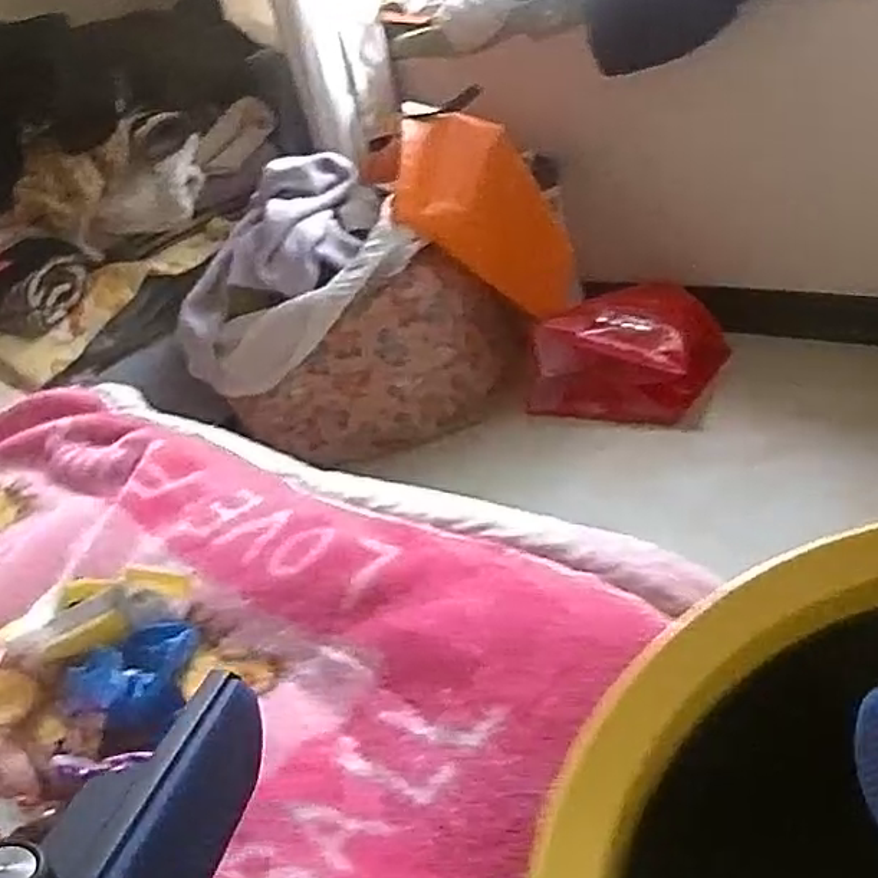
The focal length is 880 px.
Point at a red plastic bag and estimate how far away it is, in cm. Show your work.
Pixel: (634, 354)
Endpoints: (535, 344), (726, 360)
Size in the image = sqrt((726 - 535)^2 + (360 - 344)^2) = 192 px
Actual size: about 35.5 cm
Depth = focal length * actual size / size in the image = 880 * 35.5 / 192 = 162.7 cm
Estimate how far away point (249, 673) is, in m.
0.401
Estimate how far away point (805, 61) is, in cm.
131.5
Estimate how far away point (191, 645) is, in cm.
38.1
